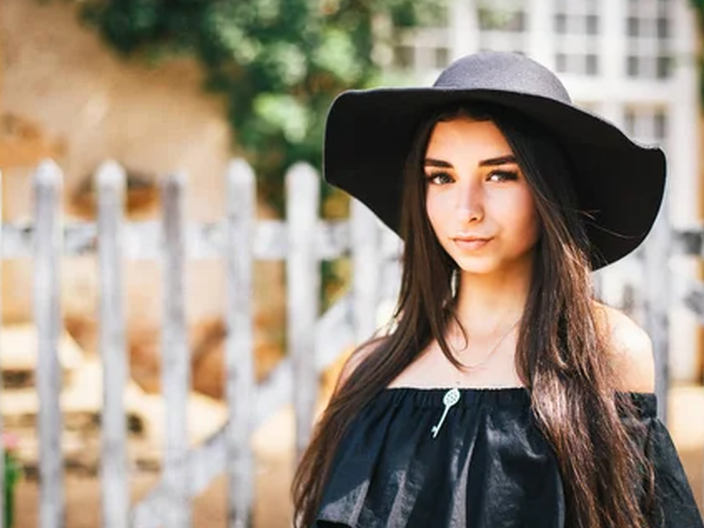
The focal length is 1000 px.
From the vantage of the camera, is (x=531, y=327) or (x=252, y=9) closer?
(x=531, y=327)

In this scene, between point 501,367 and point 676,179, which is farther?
point 676,179

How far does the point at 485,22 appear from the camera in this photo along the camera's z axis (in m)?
7.88

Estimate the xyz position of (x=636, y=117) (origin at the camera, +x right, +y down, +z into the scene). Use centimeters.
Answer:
(244, -126, 846)

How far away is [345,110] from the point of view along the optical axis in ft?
5.99

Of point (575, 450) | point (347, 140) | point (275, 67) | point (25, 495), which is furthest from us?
point (275, 67)

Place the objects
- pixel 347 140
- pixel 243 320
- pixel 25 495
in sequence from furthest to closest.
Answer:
pixel 25 495, pixel 243 320, pixel 347 140

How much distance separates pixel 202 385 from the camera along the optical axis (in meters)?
7.48

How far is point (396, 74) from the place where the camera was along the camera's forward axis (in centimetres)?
761

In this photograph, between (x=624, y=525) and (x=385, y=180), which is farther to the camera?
(x=385, y=180)

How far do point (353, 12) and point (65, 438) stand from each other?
12.2 ft

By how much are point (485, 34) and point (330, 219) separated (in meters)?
2.00

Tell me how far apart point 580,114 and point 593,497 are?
0.60 meters

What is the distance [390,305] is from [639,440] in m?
3.24

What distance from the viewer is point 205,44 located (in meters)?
7.30

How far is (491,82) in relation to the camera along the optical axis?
158cm

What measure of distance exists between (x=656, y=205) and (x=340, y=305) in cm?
164

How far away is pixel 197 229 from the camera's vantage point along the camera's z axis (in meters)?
3.20

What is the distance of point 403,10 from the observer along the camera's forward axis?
7.47m

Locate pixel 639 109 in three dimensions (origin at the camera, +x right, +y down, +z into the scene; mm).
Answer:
(2461, -1324, 8436)

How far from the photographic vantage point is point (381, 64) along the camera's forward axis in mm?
7695

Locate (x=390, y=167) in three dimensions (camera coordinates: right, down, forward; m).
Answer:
(0.08, -0.19, 1.96)

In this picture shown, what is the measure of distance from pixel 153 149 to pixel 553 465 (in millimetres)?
6448
